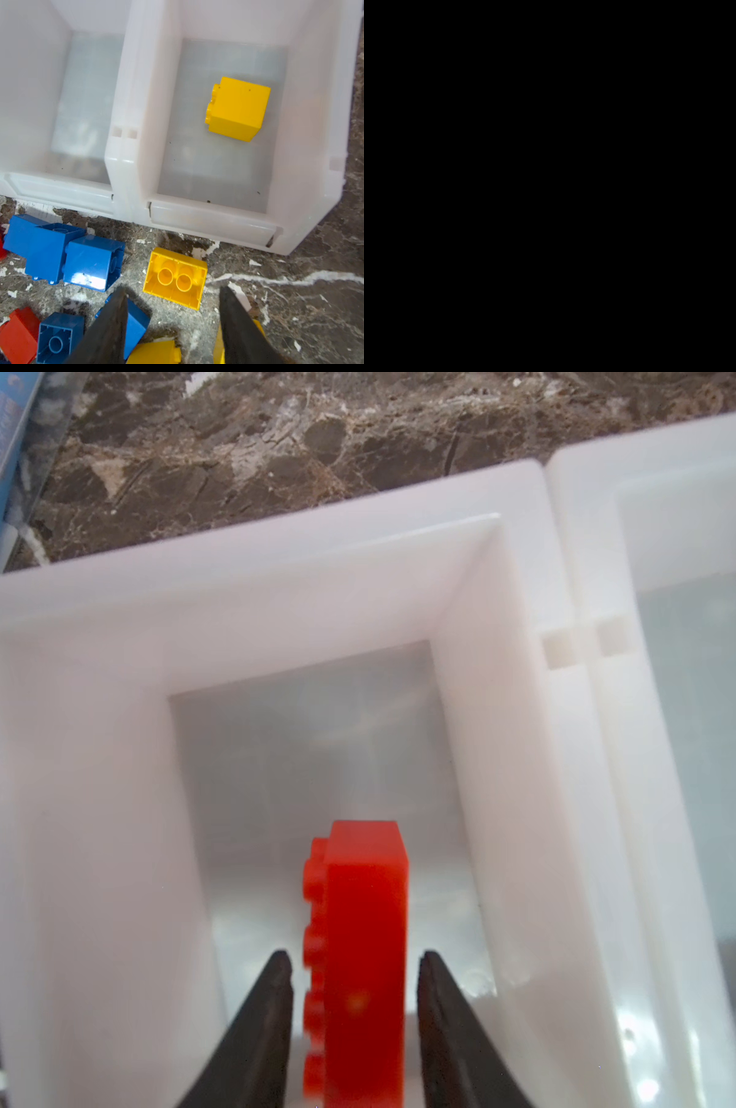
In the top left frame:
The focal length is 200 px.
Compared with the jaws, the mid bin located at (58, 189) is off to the left.
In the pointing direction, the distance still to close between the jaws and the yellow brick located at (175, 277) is 5.7 cm.
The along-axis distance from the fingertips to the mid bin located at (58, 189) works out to 8.3 cm.
